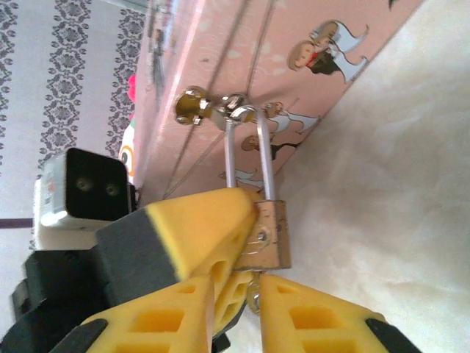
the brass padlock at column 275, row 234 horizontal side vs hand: right
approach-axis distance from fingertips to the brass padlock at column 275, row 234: 1.7 cm
